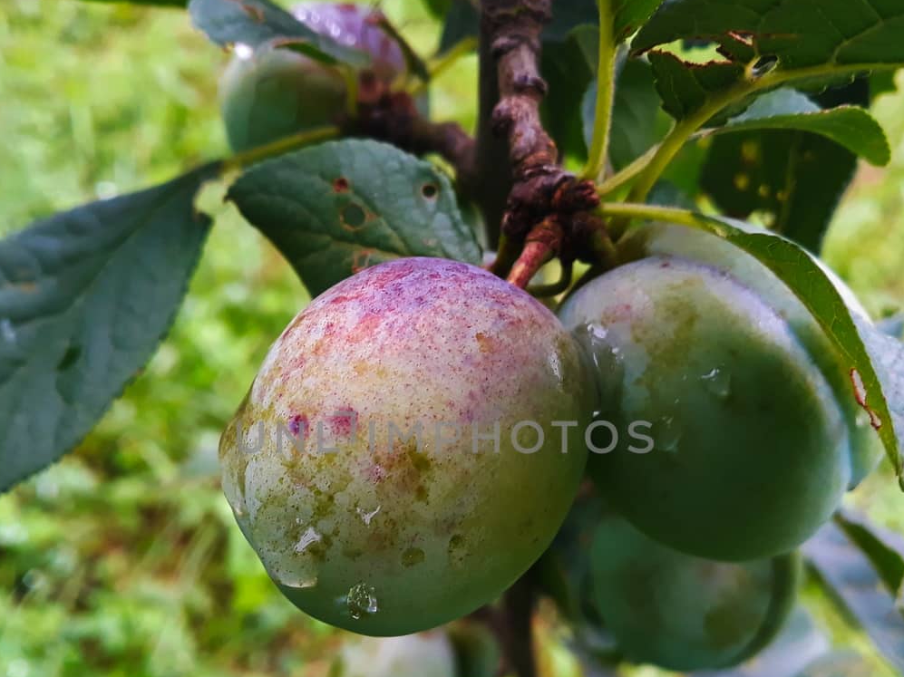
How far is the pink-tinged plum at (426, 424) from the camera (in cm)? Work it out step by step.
Edge pixels: (404, 260), (404, 636)
Real size ≈ 3.5 cm
Size in the image = 636 − 260 = 376 px
Focal length ≈ 1220 px
Depth = focal length × real size ÷ size in the image = 1220 × 3.5 ÷ 376 = 11.4 cm
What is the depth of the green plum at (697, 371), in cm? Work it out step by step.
Edge pixels: (709, 234), (709, 560)
Real size ≈ 3.4 cm
Size in the image = 560 − 234 = 326 px
Depth = focal length × real size ÷ size in the image = 1220 × 3.4 ÷ 326 = 12.7 cm
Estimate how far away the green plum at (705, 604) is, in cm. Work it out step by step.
Edge pixels: (586, 562), (794, 604)
Real size ≈ 3.0 cm
Size in the image = √((794 − 586)² + (604 − 562)²) = 212 px
Depth = focal length × real size ÷ size in the image = 1220 × 3.0 ÷ 212 = 17.3 cm
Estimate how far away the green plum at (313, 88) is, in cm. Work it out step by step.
Edge pixels: (219, 98), (400, 46)
Real size ≈ 2.7 cm
Size in the image = √((400 − 219)² + (98 − 46)²) = 188 px
Depth = focal length × real size ÷ size in the image = 1220 × 2.7 ÷ 188 = 17.5 cm
